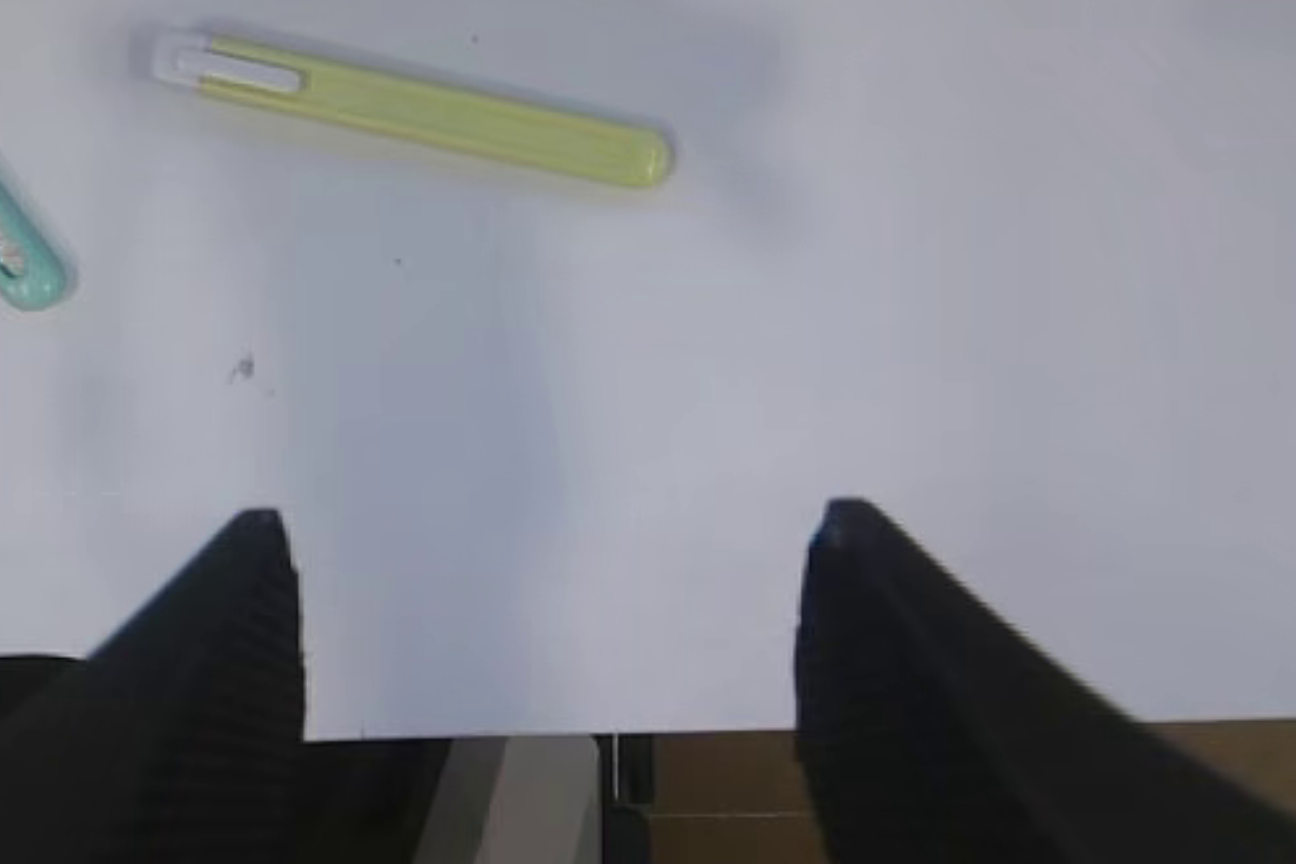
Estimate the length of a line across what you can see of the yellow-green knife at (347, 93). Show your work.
True size: about 12.9 cm
Opposite edges: (155, 51), (668, 165)
Size in the image = sqrt((668 - 155)^2 + (165 - 51)^2) = 526 px
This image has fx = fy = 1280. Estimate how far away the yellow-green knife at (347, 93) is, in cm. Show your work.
Depth = focal length * true size / size in the image = 1280 * 12.9 / 526 = 31.4 cm
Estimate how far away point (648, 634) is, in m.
0.33
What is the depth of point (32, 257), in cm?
32.6
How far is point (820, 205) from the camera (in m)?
0.32
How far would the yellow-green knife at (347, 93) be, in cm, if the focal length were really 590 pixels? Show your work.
Depth = focal length * true size / size in the image = 590 * 12.9 / 526 = 14.5 cm
